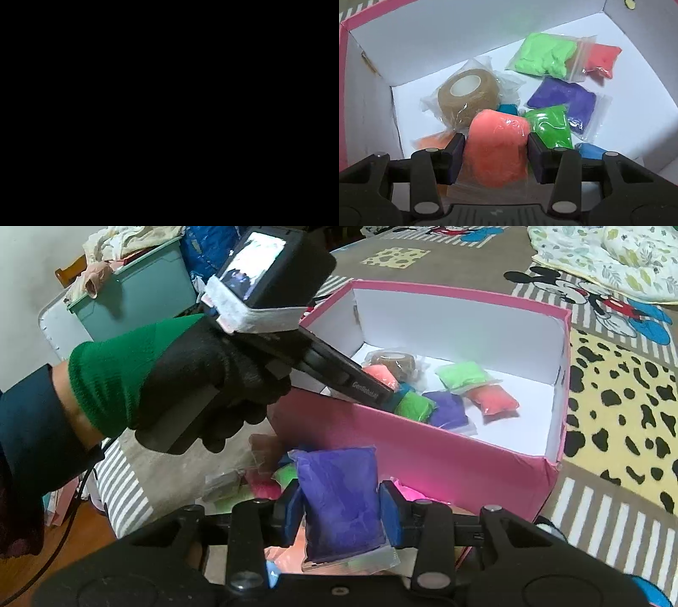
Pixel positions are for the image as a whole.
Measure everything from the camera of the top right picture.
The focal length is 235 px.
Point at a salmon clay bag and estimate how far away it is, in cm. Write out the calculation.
Location: (496, 150)
Edges: (493, 187), (500, 112)
Span in the image = sqrt((500 - 493)**2 + (187 - 112)**2) = 75 px
True span ~ 4.9 cm
Depth = focal length * true span / span in the image = 235 * 4.9 / 75 = 15.4 cm
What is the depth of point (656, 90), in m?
0.210
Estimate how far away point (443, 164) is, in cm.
10.1
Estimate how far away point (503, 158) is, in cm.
14.1
